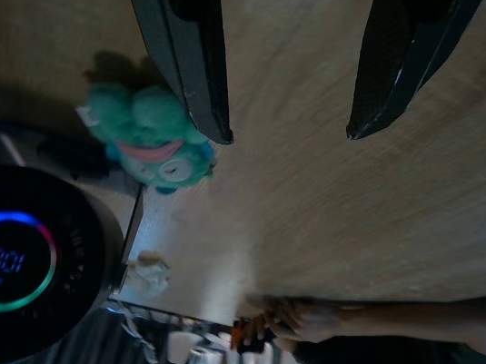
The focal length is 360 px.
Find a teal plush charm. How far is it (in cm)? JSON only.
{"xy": [146, 130], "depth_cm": 23.0}
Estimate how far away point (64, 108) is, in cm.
27.1
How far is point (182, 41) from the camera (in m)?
0.069
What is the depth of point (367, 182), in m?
0.310
